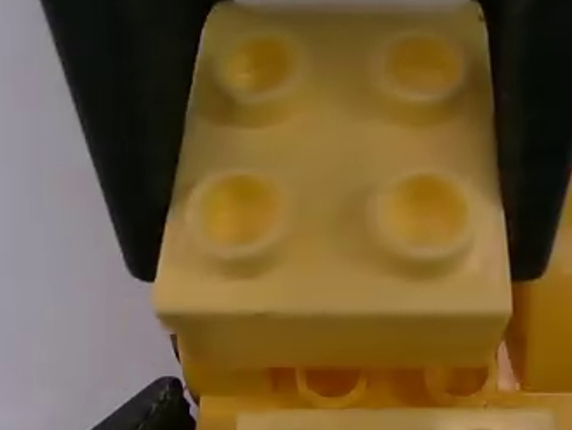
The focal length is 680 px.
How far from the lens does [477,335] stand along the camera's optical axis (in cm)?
6.3

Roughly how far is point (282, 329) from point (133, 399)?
3.0cm

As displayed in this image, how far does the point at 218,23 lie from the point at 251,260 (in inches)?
1.14

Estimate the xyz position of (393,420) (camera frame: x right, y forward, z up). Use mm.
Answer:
(11, 68, -21)

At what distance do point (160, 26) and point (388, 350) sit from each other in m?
0.038

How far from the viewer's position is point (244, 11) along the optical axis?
0.252 feet

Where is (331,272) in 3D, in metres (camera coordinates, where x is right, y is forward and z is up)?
(0.004, 0.063, -0.005)

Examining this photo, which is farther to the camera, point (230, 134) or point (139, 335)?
point (139, 335)

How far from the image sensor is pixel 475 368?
0.074 m

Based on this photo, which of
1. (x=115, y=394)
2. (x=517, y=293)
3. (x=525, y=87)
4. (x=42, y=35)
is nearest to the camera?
(x=525, y=87)

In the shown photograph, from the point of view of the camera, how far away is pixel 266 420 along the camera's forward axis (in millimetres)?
70

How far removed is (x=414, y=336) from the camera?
64 millimetres

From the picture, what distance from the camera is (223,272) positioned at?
0.065 m

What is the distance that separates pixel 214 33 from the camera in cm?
7.5

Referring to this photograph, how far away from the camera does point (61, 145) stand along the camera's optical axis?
0.144m

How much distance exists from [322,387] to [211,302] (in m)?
0.018

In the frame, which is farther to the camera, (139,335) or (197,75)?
(139,335)

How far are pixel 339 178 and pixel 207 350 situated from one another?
0.022 metres

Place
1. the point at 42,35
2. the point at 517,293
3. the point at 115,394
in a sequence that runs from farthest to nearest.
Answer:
the point at 42,35 → the point at 115,394 → the point at 517,293

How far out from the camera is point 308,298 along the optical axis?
6.3cm

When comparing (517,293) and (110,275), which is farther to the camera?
(110,275)

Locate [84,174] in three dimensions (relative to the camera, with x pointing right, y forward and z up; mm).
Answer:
(-39, 140, 8)
